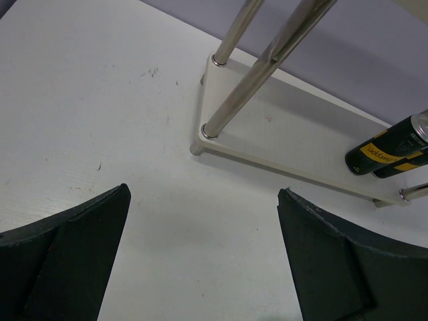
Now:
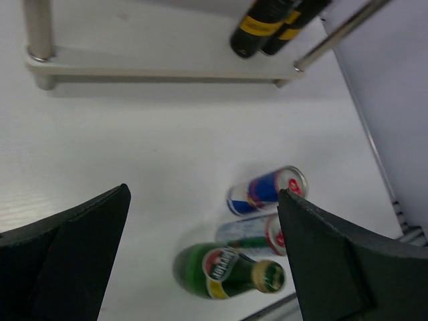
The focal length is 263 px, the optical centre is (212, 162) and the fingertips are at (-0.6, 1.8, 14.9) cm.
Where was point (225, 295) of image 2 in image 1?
out of view
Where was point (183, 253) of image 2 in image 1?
out of view
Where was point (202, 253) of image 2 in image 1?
out of view
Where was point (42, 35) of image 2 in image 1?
[220, 123]
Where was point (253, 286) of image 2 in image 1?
out of view
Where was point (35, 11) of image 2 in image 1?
[228, 109]
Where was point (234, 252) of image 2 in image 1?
out of view
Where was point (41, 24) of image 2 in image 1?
[224, 117]
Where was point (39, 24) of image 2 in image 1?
[224, 117]
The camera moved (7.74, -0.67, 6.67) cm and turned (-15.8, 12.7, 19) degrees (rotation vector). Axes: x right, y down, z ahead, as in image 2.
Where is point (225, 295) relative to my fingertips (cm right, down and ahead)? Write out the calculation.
Same point in image 1: out of view, so can't triangulate
Estimated depth ≈ 27.3 cm
Right of the camera ≈ 1.3 cm
Down from the camera ≈ 14.0 cm
Offset = (right, down, depth) - fingertips = (1.3, 14.0, 27.3) - (-0.6, 1.8, 14.9) = (1.9, 12.2, 12.4) cm
Would closing now pinch that exact spot? no
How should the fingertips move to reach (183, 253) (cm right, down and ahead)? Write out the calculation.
Same point in image 1: out of view, so can't triangulate
Estimated depth ≈ 38.5 cm
Right of the camera = (x - centre x) · depth / focal length = (183 - 212) · 38.5 / 263 = -4.2 cm
Down from the camera = (y - centre y) · depth / focal length = (253 - 162) · 38.5 / 263 = 13.3 cm
Offset = (right, down, depth) - fingertips = (-4.2, 13.3, 38.5) - (-0.6, 1.8, 14.9) = (-3.6, 11.5, 23.6) cm
Would closing now pinch that exact spot? no
